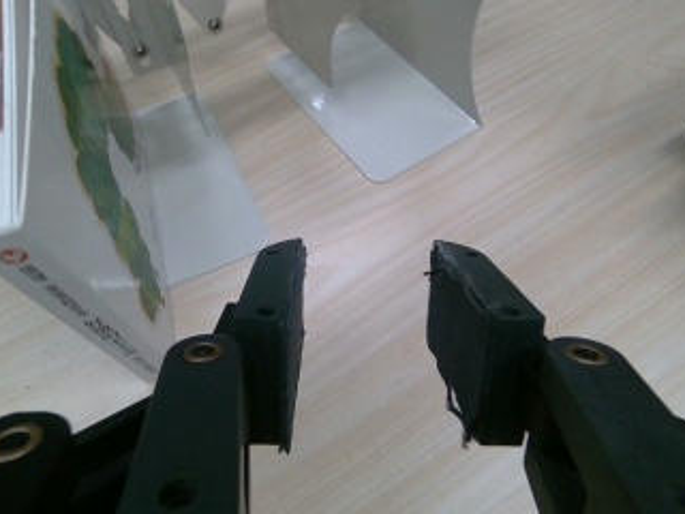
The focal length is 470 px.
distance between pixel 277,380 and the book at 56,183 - 0.105 m
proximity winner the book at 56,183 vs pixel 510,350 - pixel 510,350
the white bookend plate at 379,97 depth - 0.315 m
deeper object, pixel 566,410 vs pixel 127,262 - pixel 127,262
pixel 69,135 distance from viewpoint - 0.159 m
